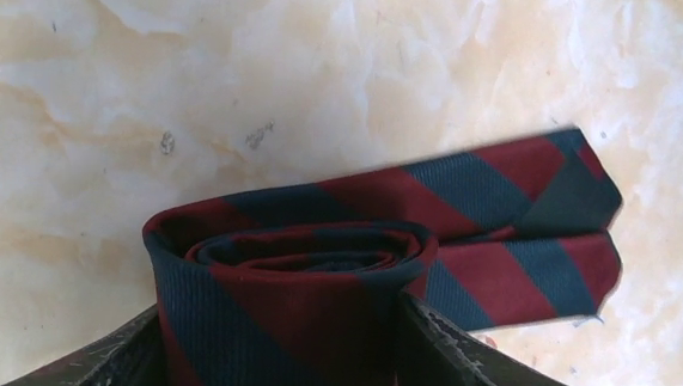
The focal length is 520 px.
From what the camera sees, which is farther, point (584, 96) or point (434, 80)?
point (584, 96)

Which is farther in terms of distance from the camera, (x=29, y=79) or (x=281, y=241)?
(x=281, y=241)

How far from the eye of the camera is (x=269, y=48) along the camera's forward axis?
0.460 ft

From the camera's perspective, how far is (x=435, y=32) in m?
0.164

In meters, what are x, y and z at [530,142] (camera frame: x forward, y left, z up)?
(0.193, -0.068, 0.018)

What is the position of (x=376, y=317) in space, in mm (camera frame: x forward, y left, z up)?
(124, -8, -30)

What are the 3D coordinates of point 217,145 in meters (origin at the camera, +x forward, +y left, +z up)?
(0.140, 0.034, 0.013)

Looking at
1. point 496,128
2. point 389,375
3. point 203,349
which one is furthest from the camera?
point 496,128

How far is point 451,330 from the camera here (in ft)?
0.370

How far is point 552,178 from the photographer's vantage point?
20.2 centimetres

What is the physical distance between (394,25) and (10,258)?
0.401 feet

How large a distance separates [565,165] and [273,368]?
0.143m

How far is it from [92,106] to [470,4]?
0.378ft

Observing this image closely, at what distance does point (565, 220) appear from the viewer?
212 millimetres

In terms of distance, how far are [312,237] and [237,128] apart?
0.038 meters

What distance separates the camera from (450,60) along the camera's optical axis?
169 mm

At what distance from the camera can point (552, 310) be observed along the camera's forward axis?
0.225 m

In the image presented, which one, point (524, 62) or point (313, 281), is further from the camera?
point (524, 62)

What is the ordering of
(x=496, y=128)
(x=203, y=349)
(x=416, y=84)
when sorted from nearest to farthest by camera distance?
1. (x=203, y=349)
2. (x=416, y=84)
3. (x=496, y=128)

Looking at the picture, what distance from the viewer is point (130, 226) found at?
13.4 cm

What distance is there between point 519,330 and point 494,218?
6.3 centimetres

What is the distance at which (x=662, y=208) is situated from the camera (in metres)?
0.248
